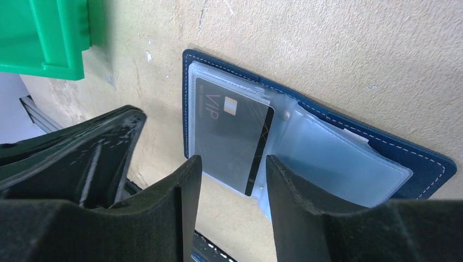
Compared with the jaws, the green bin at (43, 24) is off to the left.
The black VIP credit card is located 0.025 metres from the end effector's fingertips.
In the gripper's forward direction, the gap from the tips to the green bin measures 0.095 metres.
